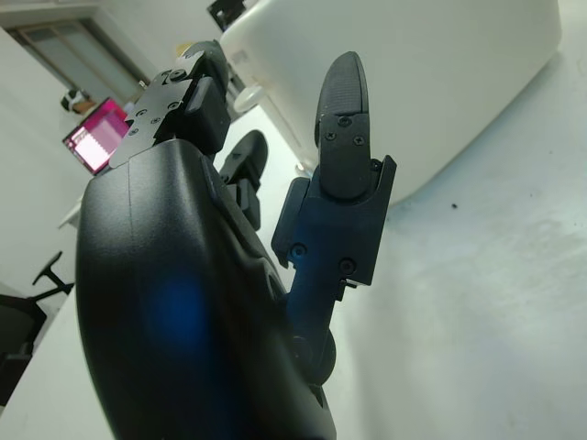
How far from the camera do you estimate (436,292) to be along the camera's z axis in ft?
0.499

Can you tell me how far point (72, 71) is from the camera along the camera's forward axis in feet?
9.356

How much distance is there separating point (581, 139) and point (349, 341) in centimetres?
18.0

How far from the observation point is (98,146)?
1.510 meters

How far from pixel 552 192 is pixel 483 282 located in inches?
2.57

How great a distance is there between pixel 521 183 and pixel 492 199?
0.058 ft

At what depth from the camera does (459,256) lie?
0.157 meters

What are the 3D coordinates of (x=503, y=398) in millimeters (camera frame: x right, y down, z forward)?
(89, 76, 109)

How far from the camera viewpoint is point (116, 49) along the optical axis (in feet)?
11.057

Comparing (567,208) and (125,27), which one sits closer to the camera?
(567,208)

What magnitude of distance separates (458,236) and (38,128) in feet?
10.379

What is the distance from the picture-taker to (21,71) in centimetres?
231.5

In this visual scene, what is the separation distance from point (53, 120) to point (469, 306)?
10.710ft

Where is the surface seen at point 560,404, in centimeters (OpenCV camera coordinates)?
(10.3, 7.2, 9.6)

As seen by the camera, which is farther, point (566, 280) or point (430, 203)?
point (430, 203)

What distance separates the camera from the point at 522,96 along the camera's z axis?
20.2cm

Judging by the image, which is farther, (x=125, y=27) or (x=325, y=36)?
(x=125, y=27)

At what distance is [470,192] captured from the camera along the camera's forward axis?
0.586 feet

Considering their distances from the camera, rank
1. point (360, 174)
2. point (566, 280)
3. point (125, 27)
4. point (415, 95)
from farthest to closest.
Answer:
1. point (125, 27)
2. point (415, 95)
3. point (566, 280)
4. point (360, 174)

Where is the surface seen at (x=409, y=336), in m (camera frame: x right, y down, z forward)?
(0.066, 0.067, 0.146)

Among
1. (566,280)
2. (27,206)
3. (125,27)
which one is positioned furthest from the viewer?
(125,27)

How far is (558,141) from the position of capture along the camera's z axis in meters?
0.162

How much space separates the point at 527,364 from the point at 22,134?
3150 millimetres
